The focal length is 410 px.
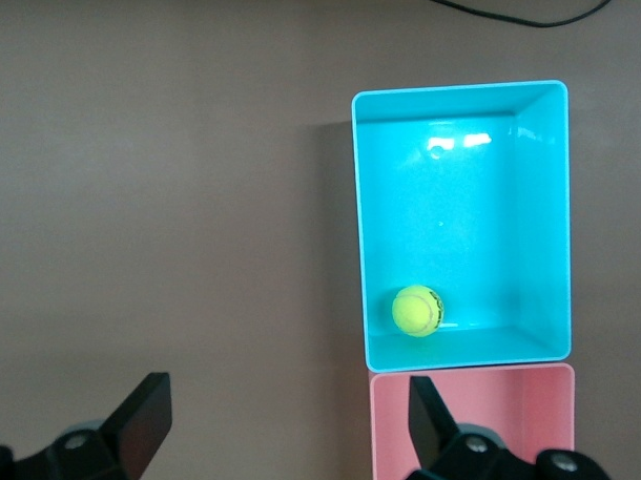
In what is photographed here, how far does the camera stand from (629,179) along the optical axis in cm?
55.4

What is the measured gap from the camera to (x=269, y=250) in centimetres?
56.0

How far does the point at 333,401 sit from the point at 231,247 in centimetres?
26.1

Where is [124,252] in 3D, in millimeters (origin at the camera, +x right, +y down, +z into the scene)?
(-270, 17, 558)

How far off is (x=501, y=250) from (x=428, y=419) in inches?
19.56

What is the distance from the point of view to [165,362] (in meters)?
0.570

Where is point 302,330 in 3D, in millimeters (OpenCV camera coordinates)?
(-26, 126, 569)

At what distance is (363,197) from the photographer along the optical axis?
1.826 feet

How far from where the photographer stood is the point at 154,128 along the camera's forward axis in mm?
545

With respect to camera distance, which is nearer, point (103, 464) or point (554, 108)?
point (103, 464)

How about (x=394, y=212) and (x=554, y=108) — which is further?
(x=394, y=212)

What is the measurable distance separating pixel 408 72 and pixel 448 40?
6.9 cm

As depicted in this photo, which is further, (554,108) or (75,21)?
(75,21)

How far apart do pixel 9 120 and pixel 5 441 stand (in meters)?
0.450

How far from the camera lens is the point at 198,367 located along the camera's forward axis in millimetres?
571

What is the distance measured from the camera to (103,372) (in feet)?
1.870

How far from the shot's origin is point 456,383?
577 millimetres

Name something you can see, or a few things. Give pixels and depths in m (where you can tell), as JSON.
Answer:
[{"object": "tennis ball", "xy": [418, 310], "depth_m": 0.513}, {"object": "blue bin", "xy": [538, 214], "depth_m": 0.513}, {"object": "pink bin", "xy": [484, 423]}]
